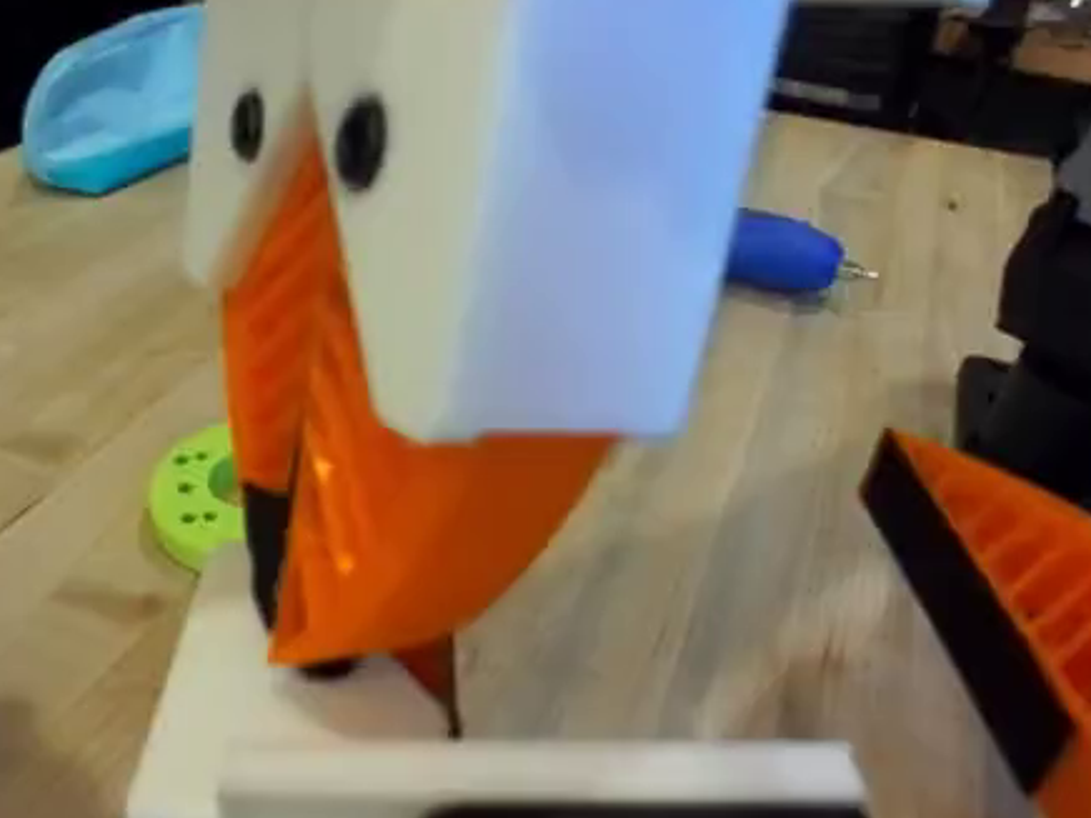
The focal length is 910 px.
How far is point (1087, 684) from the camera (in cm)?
8.9
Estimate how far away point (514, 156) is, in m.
0.09
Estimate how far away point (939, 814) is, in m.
0.31
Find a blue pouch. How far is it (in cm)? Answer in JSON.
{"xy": [111, 106], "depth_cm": 65.8}
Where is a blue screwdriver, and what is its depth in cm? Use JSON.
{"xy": [784, 258], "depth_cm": 55.6}
